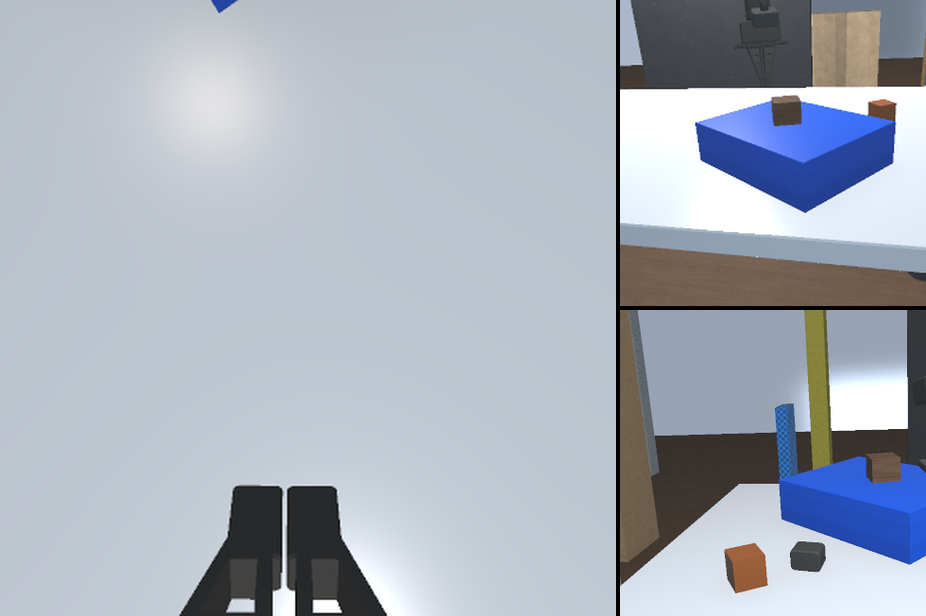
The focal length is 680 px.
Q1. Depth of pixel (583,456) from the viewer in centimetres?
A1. 19.5

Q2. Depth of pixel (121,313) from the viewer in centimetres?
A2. 18.3

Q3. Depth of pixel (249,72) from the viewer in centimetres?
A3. 16.9

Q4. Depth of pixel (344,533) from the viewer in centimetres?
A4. 19.9

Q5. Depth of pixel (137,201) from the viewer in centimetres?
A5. 17.6

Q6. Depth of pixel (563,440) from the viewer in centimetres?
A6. 19.4

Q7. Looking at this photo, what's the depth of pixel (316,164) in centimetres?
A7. 17.5

